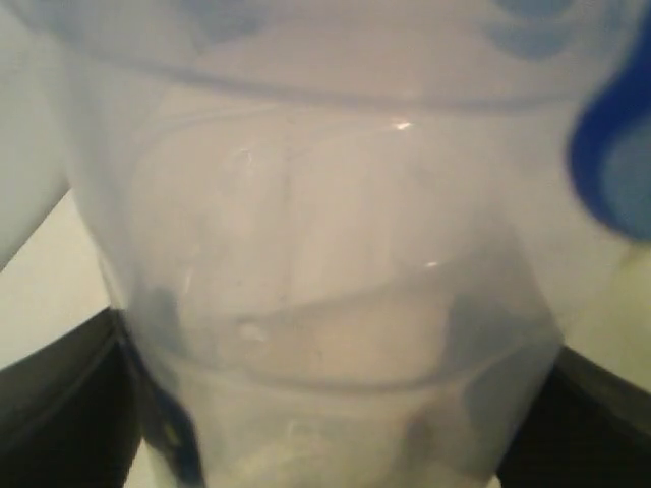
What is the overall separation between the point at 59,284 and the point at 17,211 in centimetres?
14.8

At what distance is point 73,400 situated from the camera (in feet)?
0.239

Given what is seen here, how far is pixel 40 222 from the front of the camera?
495mm

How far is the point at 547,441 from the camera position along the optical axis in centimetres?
8.5

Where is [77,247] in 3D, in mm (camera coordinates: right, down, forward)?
(-199, 21, 410)

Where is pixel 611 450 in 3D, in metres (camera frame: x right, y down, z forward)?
(0.040, 0.032, 0.070)

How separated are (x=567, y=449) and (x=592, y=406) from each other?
1.1 cm

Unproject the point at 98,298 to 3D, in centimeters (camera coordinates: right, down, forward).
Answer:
(-14.8, 5.1, 33.2)

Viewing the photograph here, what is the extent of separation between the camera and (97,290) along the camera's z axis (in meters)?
0.341

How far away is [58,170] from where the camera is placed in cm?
53.4

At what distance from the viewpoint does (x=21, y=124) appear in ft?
1.663

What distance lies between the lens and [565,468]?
0.081 meters

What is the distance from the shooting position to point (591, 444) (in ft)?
0.244

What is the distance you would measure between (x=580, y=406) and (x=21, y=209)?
20.40 inches

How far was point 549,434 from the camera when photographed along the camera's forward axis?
8.4 centimetres
